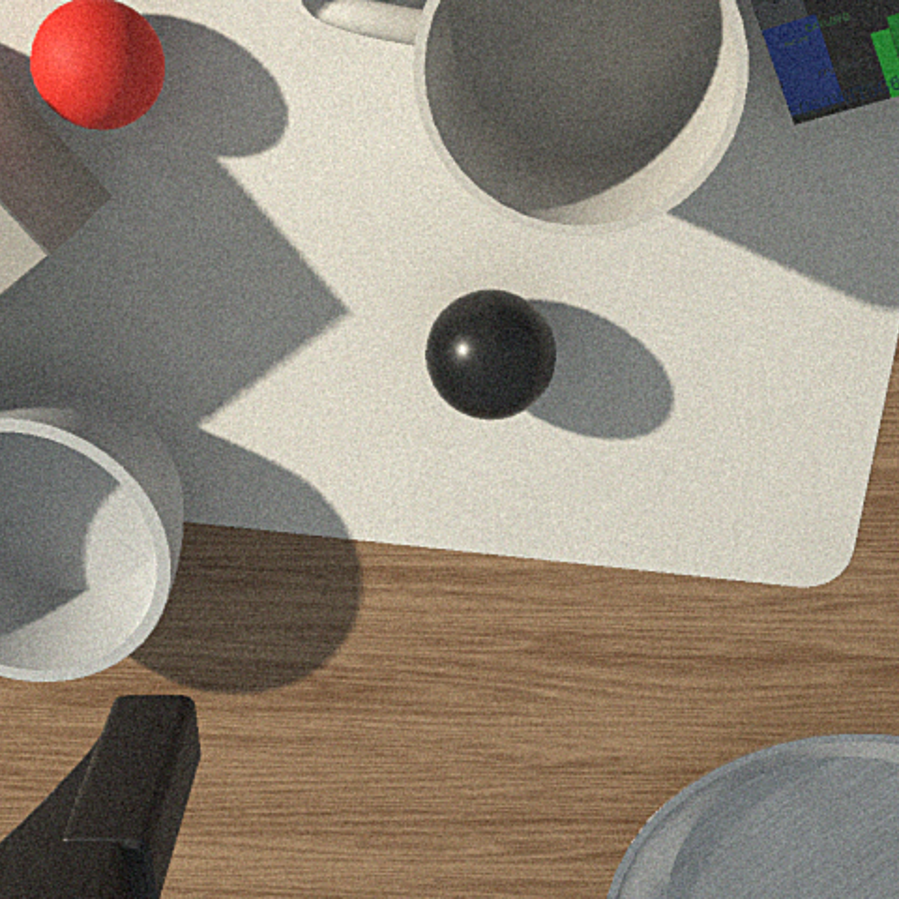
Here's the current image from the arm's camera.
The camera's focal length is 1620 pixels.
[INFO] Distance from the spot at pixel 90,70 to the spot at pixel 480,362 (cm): 14.5
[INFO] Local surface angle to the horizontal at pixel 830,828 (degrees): 0
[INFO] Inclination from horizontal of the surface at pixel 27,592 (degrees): 77
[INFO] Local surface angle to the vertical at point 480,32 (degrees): 90
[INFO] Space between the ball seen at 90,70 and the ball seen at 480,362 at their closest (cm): 11.0
